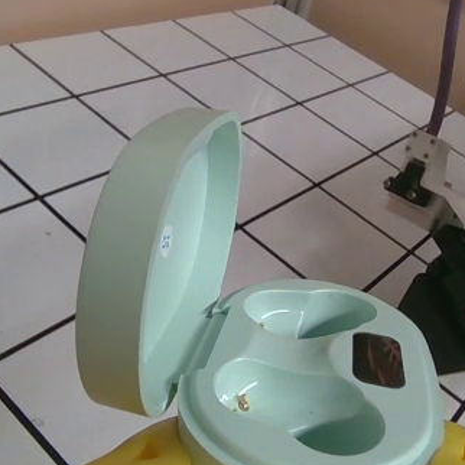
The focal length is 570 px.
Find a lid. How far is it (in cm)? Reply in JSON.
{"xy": [162, 227], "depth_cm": 7.7}
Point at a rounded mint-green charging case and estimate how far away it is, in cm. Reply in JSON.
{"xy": [301, 380], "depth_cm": 8.9}
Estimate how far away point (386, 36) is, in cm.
77.9
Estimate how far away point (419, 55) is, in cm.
76.1
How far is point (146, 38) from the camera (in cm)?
61.0
